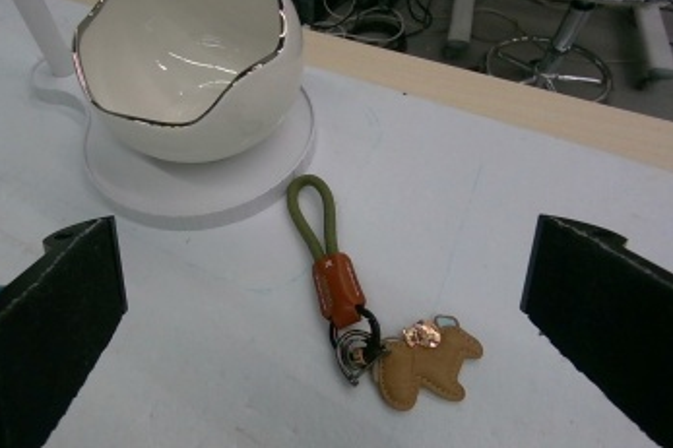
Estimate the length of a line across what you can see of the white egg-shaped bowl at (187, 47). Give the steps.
Physical size: about 13.1 cm
Edges: (76, 72), (301, 72)
Size in the image = 301 - 76 = 225 px
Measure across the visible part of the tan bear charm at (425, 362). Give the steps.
Physical size: about 5.6 cm
Edges: (375, 372), (482, 352)
Size in the image = sqrt((482 - 375)^2 + (372 - 352)^2) = 109 px
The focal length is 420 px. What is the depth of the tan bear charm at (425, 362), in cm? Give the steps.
Depth = focal length * physical size / size in the image = 420 * 5.6 / 109 = 21.6 cm
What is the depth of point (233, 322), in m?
0.232
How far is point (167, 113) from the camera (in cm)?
30.8
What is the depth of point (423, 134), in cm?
31.1
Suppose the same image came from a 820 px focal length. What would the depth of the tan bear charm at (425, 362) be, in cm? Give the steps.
Depth = focal length * physical size / size in the image = 820 * 5.6 / 109 = 42.1 cm
